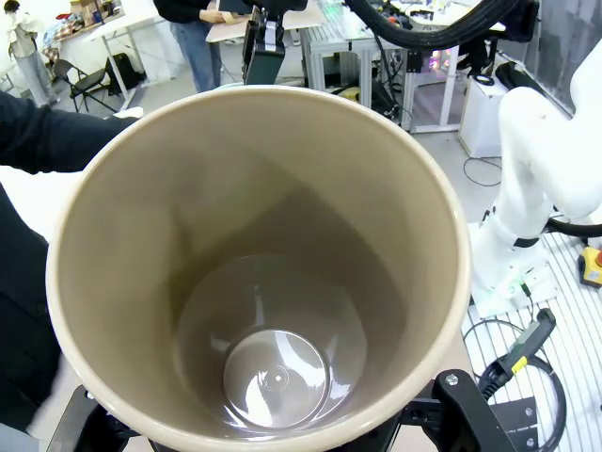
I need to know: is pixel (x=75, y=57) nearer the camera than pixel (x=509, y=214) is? No
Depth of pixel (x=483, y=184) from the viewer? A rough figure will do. About 6 feet
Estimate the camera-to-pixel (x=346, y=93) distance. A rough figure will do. About 7 feet
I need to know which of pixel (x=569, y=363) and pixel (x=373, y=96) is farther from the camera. Pixel (x=373, y=96)
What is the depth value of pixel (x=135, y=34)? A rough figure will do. About 9 feet
